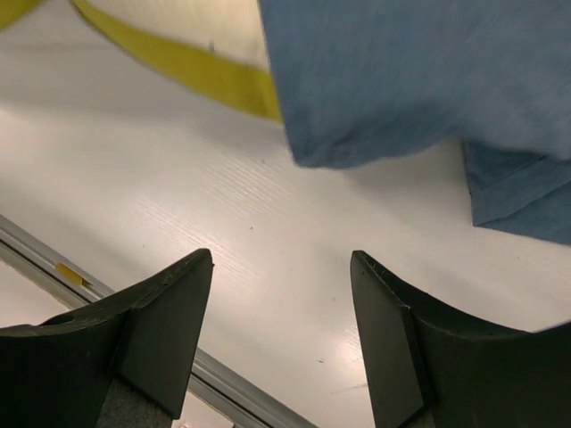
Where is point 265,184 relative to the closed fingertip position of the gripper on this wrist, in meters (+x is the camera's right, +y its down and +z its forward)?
(-0.020, -0.044, 0.170)

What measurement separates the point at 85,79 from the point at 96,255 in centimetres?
17.7

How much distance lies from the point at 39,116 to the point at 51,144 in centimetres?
3.1

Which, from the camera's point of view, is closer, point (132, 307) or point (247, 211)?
point (132, 307)

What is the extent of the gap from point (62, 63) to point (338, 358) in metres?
0.39

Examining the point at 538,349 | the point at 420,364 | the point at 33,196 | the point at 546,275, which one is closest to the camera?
the point at 538,349

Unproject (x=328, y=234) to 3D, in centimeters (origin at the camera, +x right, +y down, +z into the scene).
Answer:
(3.1, 2.1, 31.3)

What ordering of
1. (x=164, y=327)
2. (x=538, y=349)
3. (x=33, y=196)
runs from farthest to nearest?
(x=33, y=196) > (x=164, y=327) > (x=538, y=349)

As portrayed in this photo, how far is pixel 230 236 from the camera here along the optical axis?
13.04 inches

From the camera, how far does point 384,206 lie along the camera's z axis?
0.987 feet

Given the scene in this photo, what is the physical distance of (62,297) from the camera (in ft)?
1.22

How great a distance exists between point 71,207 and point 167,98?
0.509 ft

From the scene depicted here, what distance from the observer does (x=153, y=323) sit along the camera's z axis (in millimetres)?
89

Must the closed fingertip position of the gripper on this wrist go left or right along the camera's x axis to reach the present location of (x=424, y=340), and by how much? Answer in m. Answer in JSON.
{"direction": "right", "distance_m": 0.030}

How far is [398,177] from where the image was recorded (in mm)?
296

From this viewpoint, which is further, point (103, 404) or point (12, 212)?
point (12, 212)

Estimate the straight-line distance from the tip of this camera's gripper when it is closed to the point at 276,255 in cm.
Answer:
17.7

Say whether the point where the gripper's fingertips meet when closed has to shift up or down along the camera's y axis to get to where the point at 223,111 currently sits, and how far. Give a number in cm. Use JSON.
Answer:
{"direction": "up", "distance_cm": 11.0}

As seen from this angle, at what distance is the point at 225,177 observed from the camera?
326 millimetres

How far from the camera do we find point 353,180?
0.995 ft

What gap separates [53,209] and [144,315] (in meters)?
0.36

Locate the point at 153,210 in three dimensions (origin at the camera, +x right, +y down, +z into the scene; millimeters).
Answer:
(-137, -1, 343)

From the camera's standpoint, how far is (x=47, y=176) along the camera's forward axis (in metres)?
0.36

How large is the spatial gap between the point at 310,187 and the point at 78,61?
261 millimetres

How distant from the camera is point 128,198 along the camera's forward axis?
13.68 inches

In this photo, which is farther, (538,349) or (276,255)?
(276,255)

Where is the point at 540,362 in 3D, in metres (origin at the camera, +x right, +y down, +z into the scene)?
(0.028, 0.017, 0.040)
